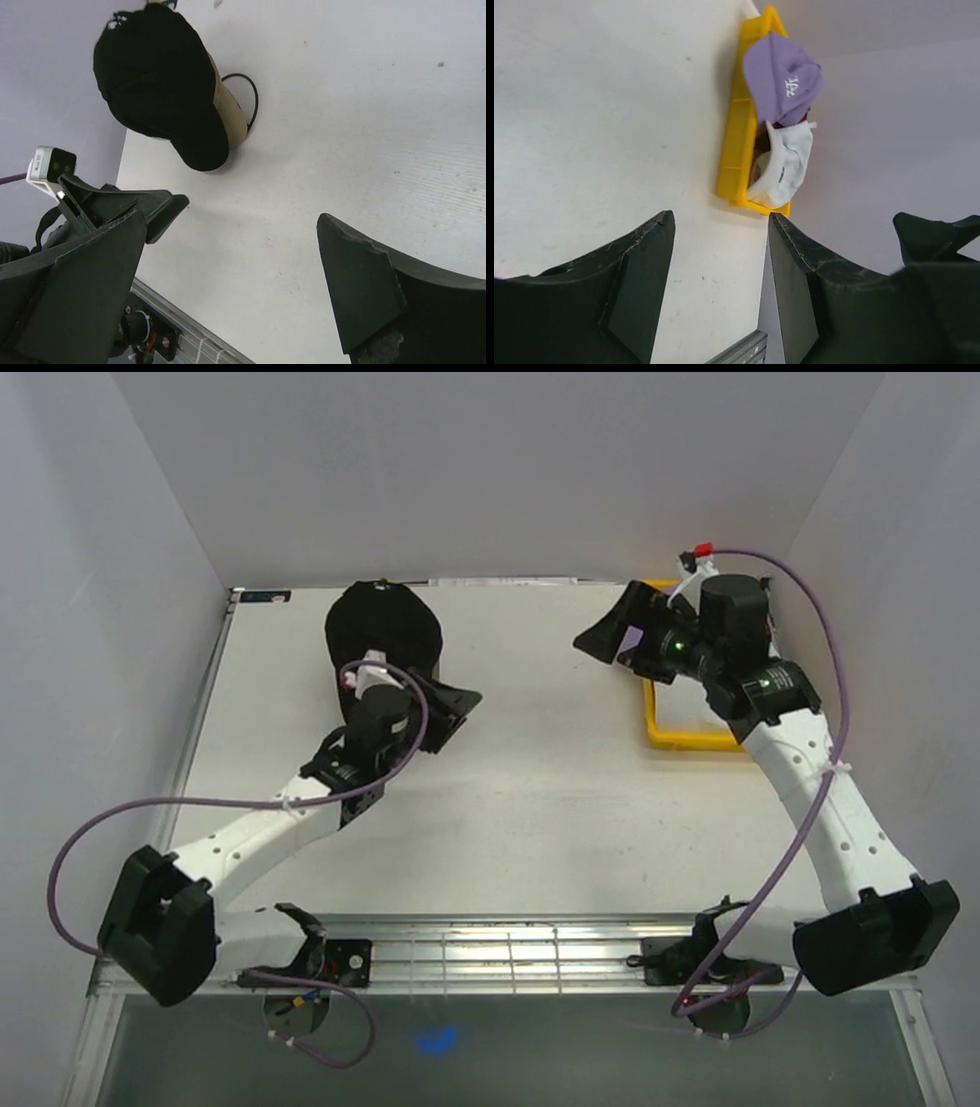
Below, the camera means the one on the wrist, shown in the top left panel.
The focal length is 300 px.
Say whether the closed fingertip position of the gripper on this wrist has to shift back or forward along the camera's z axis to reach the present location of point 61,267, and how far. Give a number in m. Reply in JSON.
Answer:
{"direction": "back", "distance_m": 0.068}

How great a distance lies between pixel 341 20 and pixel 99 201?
0.431 metres

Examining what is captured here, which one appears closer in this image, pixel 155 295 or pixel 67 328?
pixel 67 328

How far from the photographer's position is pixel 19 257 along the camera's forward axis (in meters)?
0.304

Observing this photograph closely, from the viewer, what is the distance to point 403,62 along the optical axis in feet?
1.283

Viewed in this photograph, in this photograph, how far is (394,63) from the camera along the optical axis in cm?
39.8

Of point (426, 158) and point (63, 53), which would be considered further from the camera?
point (63, 53)

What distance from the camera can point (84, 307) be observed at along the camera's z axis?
0.307 ft

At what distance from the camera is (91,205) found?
1.078 ft

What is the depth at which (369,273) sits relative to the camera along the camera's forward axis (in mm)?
90

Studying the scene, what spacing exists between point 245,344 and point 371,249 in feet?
1.557

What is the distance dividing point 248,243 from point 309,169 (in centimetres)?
16.5

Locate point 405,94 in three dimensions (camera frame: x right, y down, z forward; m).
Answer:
(0.213, -0.121, 0.386)

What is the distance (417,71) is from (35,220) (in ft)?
2.804

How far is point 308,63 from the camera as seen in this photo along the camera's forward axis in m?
0.482

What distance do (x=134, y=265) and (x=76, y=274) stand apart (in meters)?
0.048

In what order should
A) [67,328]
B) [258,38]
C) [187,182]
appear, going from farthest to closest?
[187,182] → [258,38] → [67,328]

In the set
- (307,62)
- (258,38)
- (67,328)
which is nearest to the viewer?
(67,328)

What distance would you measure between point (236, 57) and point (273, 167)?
24.5 centimetres

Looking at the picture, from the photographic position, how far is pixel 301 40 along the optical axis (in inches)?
19.44

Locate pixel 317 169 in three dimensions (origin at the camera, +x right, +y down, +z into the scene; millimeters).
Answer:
(113, -26, 452)

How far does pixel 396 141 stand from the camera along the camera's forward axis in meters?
0.387

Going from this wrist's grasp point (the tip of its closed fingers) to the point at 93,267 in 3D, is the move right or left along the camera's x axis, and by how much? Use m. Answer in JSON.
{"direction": "left", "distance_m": 0.044}

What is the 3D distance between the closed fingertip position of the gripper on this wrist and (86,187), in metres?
0.240

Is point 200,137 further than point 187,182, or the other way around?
point 187,182

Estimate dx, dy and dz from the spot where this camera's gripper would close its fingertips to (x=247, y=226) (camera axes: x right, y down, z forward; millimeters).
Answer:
(13, 55, 374)

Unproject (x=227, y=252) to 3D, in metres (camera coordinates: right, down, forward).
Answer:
(-0.029, 0.122, 0.545)
